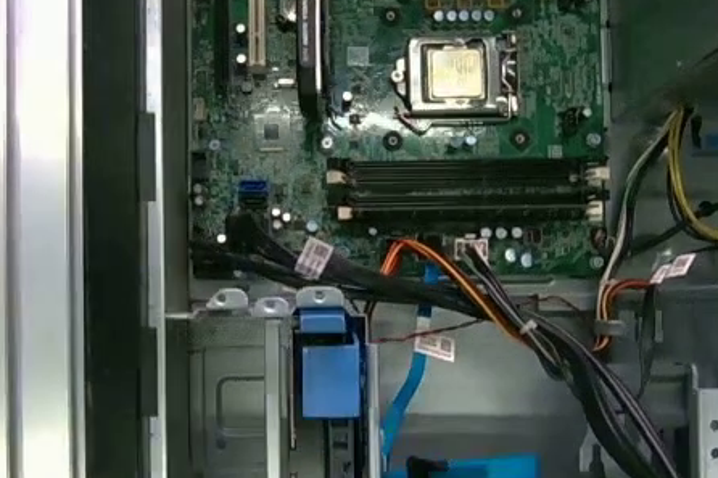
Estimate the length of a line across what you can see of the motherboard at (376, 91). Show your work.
Real size ≈ 24.7 cm
Edge pixels: (192, 91), (606, 91)
Apparent size = 606 − 192 = 414 px
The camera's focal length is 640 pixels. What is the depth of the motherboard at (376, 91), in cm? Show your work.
Depth = focal length × real size ÷ apparent size = 640 × 24.7 ÷ 414 = 38.2 cm
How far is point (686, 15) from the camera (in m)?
0.305
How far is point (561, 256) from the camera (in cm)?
37.6
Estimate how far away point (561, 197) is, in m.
0.370
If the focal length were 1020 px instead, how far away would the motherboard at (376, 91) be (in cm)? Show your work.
Depth = focal length × real size ÷ apparent size = 1020 × 24.7 ÷ 414 = 60.9 cm
